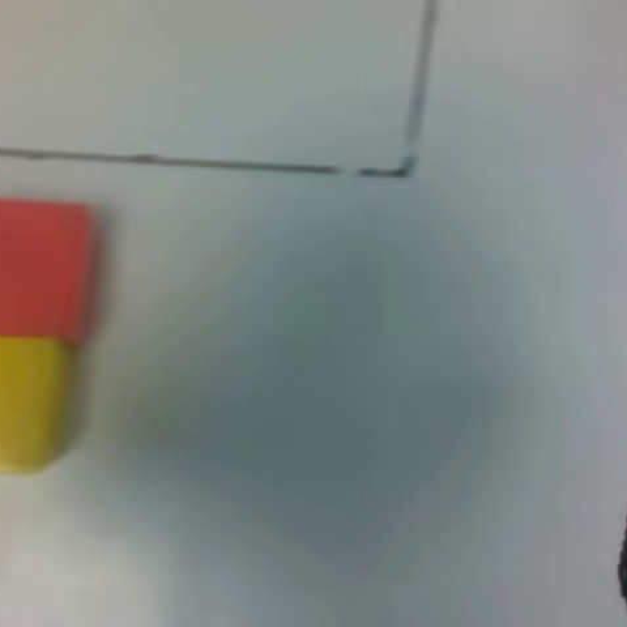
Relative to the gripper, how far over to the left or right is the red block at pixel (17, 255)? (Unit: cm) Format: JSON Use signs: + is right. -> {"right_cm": -8}
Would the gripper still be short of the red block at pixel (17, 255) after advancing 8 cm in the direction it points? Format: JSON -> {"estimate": true}
